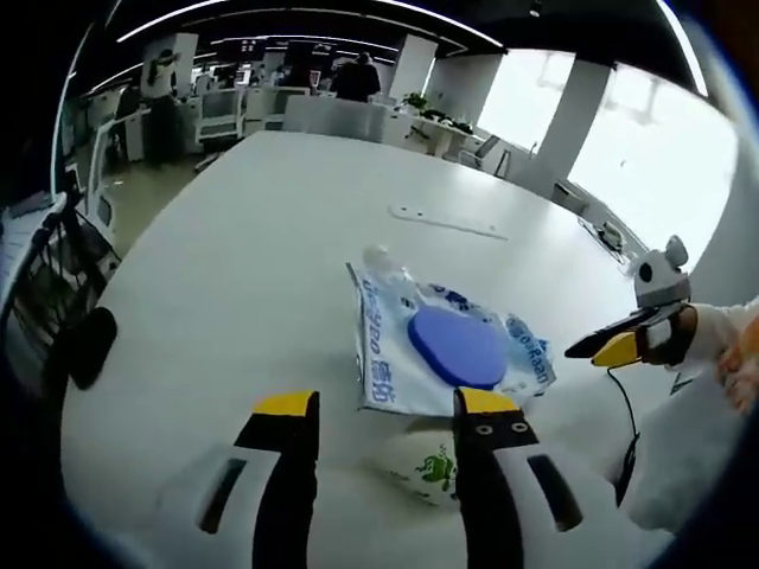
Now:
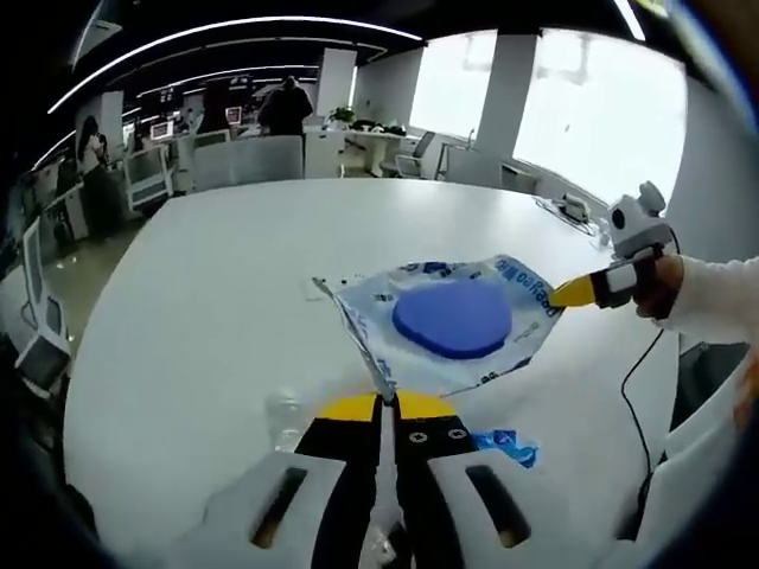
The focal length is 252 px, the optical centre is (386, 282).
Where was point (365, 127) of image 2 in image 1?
[435, 117]
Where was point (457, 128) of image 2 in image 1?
[521, 139]
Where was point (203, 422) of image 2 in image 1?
[296, 267]
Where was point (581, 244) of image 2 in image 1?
[611, 268]
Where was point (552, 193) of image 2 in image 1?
[595, 219]
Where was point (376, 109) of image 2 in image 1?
[447, 103]
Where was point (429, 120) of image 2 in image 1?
[496, 125]
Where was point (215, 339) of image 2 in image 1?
[315, 222]
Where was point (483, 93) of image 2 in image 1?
[552, 111]
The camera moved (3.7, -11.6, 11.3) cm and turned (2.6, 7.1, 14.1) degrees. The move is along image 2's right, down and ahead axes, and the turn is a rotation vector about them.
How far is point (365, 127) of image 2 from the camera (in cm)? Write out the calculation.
In image 1: (435, 117)
Lens distortion: too large to triangulate
Estimated depth ≈ 288.0 cm
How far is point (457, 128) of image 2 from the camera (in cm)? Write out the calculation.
In image 1: (521, 139)
Lens distortion: too large to triangulate
Estimated depth ≈ 296.6 cm
